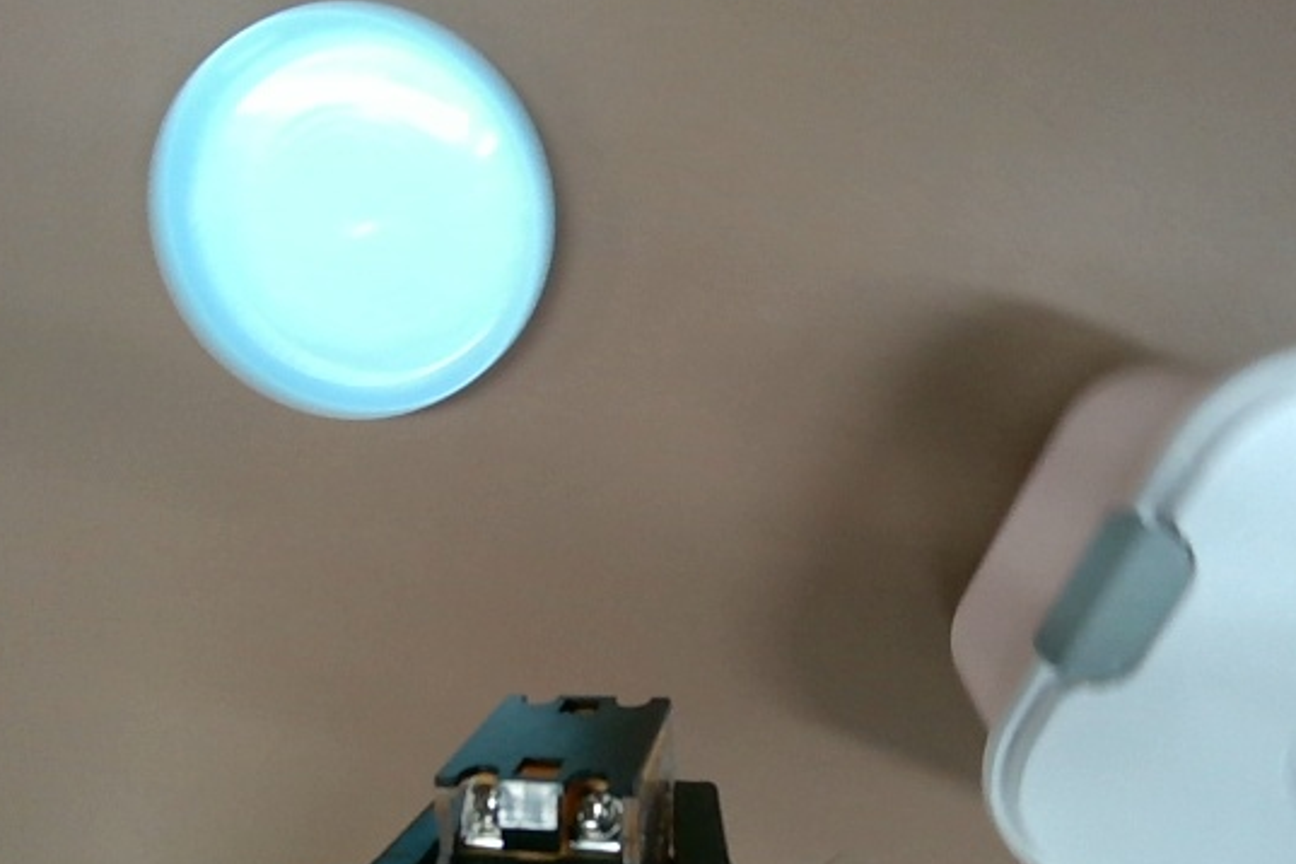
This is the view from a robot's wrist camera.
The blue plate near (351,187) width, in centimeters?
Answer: 19.2
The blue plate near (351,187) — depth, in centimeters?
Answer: 44.7
